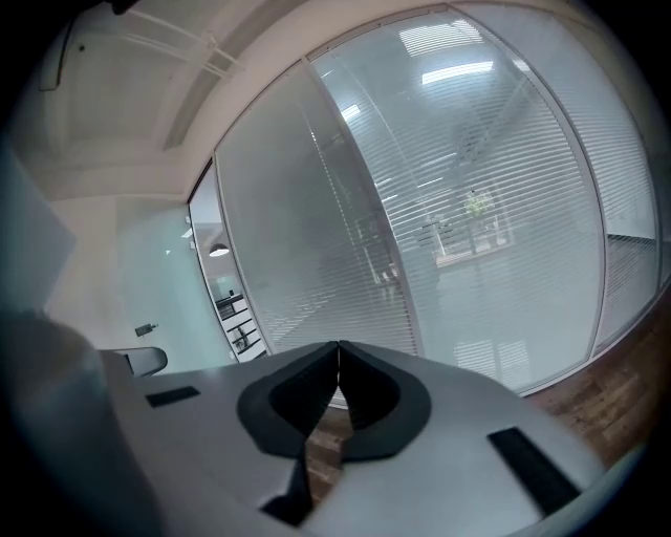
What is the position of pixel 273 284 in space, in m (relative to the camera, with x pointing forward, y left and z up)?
(1.037, 0.430, -0.130)

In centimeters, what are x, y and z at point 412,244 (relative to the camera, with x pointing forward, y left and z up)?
(63.3, -32.6, 8.9)

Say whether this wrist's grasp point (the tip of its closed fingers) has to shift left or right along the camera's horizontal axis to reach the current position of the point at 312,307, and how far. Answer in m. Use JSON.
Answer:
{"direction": "left", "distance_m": 0.131}

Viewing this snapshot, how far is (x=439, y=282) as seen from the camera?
61.1cm

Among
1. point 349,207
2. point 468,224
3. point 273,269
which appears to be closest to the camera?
point 468,224

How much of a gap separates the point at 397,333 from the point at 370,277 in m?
0.319

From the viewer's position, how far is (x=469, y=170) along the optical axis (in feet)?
1.539

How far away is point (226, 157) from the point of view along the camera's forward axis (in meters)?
1.047

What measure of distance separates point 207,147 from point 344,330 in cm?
216.6

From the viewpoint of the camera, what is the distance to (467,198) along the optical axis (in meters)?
0.501

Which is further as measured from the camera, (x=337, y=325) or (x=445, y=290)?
(x=337, y=325)

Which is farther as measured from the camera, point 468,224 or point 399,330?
point 399,330

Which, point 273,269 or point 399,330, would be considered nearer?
point 399,330

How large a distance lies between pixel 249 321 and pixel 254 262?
1.892 m

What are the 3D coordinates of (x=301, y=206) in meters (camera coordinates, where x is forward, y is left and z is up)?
(0.827, 0.189, 0.328)

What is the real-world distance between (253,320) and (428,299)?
4.281 ft

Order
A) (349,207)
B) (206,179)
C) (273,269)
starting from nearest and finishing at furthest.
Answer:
(349,207) → (273,269) → (206,179)

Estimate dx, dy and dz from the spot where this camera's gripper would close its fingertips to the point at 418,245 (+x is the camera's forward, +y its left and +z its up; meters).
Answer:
(0.516, -0.358, 0.137)

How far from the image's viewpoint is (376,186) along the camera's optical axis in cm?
63.5

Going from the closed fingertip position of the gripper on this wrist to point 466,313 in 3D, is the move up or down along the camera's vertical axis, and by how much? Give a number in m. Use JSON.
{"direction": "down", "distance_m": 0.159}

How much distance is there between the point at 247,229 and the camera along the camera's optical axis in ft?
3.444

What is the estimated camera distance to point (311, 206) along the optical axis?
2.634 ft

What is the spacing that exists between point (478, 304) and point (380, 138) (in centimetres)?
85.9

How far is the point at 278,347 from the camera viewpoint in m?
1.166

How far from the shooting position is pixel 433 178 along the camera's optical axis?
541 millimetres

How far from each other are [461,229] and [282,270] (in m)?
0.969

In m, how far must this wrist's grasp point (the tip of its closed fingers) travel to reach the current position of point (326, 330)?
0.883
